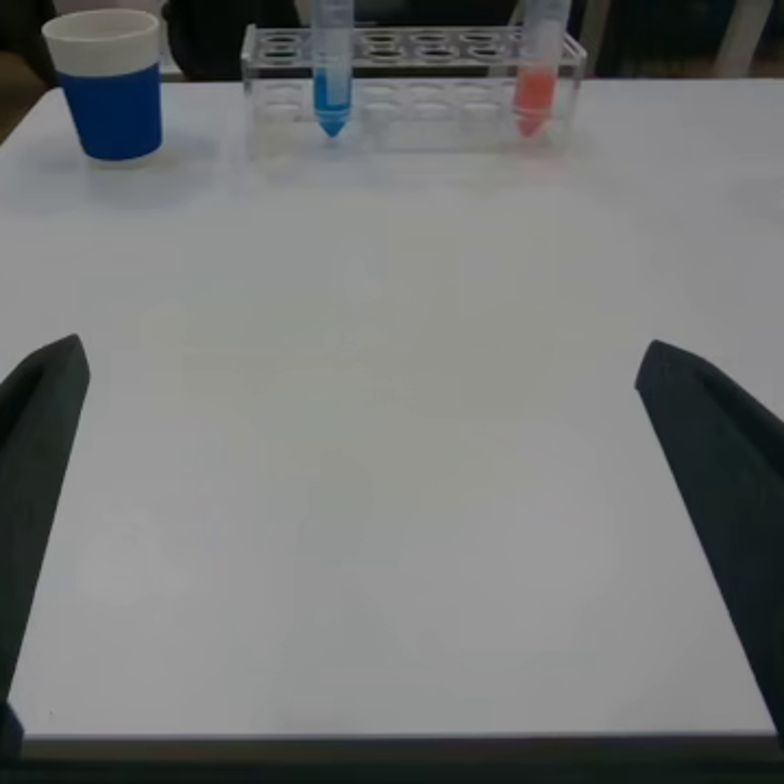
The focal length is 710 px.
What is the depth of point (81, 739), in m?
0.216
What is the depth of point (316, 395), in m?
0.328
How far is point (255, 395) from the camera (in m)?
0.329
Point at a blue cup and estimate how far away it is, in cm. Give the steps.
Position in the image: (105, 42)
Edges: (61, 88), (161, 82)
Apparent span = √((161 - 61)² + (88 - 82)²) = 100 px
Physical span ≈ 6.6 cm
Depth = focal length · physical span / apparent span = 710 · 6.6 / 100 = 46.9 cm
